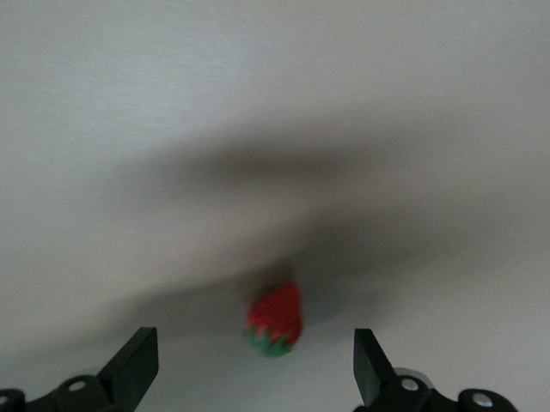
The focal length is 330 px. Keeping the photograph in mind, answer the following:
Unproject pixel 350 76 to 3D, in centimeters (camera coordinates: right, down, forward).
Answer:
(3.7, -6.7, 16.7)

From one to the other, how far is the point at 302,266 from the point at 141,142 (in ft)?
0.352

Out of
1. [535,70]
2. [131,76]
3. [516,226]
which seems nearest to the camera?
[131,76]

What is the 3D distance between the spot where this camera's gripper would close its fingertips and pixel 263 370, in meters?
0.055

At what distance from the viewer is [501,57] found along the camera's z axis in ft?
0.573

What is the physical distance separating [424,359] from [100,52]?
10.11 inches

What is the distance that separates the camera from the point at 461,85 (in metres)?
0.176

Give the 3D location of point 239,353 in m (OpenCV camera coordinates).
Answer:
(-0.023, 0.086, 0.200)

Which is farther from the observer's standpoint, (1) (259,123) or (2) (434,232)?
(2) (434,232)

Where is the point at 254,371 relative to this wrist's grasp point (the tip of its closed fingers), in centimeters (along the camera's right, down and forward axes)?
(-0.4, 3.7, 4.0)

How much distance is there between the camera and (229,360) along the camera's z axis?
200 mm

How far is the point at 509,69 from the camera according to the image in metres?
0.177

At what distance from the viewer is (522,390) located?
9.33 inches

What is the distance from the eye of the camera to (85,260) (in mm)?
173

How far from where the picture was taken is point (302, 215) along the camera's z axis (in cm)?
18.3

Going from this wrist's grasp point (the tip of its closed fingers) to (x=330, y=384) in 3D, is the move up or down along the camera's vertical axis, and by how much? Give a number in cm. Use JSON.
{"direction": "down", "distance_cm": 5.2}

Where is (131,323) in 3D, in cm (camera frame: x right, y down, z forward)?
(-8.2, 6.4, 18.5)

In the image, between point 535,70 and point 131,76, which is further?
point 535,70

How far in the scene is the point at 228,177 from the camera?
172 mm

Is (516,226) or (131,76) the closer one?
(131,76)

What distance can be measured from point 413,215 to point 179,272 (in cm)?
13.6

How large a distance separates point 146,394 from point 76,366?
43 millimetres

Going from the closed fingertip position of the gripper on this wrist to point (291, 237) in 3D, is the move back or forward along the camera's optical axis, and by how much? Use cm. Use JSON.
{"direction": "forward", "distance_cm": 2.1}

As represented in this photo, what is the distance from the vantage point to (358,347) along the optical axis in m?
0.140

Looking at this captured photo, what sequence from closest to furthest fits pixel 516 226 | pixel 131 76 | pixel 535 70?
pixel 131 76, pixel 535 70, pixel 516 226

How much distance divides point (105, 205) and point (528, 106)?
0.234 m

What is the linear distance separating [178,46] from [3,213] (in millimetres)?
118
